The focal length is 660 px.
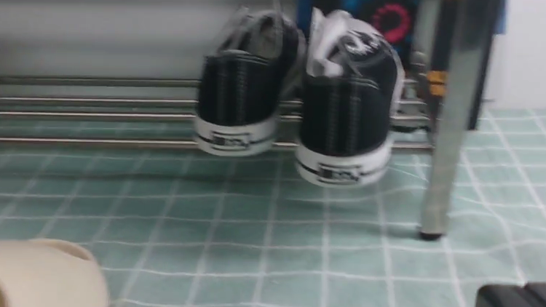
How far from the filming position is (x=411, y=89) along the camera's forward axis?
0.689 m

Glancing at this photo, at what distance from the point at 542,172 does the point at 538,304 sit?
1.927 feet

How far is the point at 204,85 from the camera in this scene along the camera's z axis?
514 mm

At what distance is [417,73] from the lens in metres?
0.706

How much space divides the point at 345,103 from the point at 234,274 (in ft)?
0.517

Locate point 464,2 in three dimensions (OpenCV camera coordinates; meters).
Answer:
(0.131, -0.103, 0.463)

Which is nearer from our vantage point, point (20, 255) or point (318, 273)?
point (20, 255)

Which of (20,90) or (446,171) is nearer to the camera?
(446,171)

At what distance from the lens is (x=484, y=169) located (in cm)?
64.7

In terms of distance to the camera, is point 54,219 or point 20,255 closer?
point 20,255

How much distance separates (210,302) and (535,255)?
0.247 metres

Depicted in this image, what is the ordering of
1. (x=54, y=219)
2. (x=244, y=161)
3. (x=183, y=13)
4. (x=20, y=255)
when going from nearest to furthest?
(x=20, y=255)
(x=54, y=219)
(x=244, y=161)
(x=183, y=13)

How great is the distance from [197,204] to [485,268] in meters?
0.253

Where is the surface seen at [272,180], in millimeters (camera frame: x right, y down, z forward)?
(0, 27, 640)

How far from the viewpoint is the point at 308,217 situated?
0.576m

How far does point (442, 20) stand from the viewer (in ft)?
2.257

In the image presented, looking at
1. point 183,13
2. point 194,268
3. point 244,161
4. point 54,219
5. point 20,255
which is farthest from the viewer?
point 183,13

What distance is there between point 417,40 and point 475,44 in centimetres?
23.6

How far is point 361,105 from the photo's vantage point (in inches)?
18.03

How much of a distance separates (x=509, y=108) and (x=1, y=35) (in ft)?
2.047

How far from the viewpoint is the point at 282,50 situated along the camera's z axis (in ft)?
1.817

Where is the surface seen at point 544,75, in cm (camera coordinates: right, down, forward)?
(30.9, -8.9, 77.1)

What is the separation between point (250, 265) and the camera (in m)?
0.515
